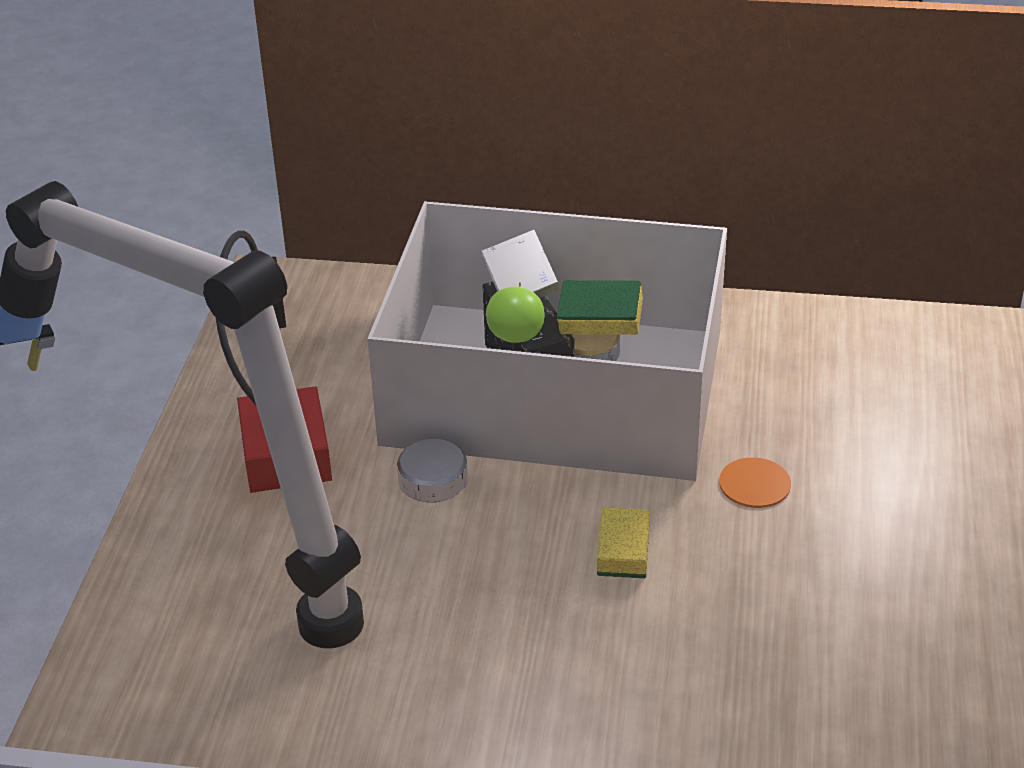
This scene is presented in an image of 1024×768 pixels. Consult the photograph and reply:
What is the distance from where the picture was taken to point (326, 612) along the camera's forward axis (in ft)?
6.26

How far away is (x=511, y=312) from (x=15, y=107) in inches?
111.51

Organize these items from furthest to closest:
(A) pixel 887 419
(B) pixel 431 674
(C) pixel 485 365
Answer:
(A) pixel 887 419, (C) pixel 485 365, (B) pixel 431 674

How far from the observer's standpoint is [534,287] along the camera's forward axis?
2203 millimetres

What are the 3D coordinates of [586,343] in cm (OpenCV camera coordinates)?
(9.7, -5.3, 227.9)

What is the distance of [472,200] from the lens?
2712 millimetres

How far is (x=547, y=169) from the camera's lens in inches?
104.55

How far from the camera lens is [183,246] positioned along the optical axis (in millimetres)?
1774

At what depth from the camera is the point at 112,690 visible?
1888mm

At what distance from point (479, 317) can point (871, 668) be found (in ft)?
2.53

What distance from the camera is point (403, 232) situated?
9.088 feet

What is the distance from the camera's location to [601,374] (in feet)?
6.72

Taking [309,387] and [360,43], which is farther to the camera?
[360,43]

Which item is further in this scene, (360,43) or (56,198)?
(360,43)

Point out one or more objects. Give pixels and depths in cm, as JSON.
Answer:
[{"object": "box", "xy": [521, 265], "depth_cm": 221.5}]

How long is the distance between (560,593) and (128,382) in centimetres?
190.2

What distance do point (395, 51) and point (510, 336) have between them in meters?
0.63

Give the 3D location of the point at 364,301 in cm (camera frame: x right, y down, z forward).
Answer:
(-20.5, -11.5, 242.6)
